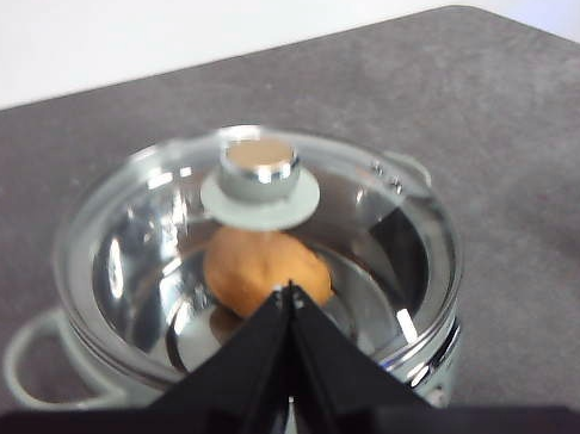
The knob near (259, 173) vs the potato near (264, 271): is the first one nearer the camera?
yes
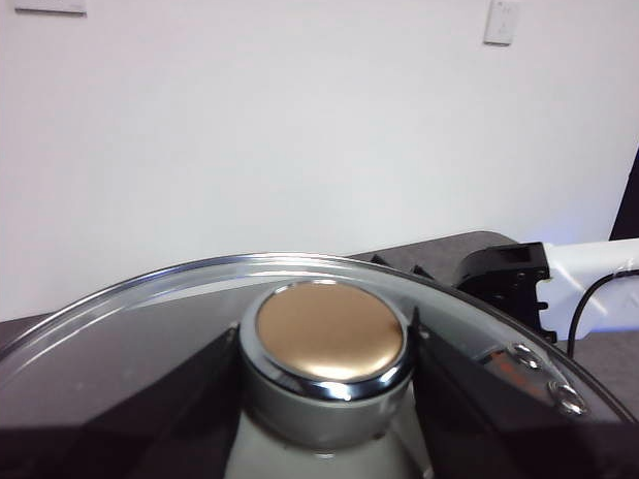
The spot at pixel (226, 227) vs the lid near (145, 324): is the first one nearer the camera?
no
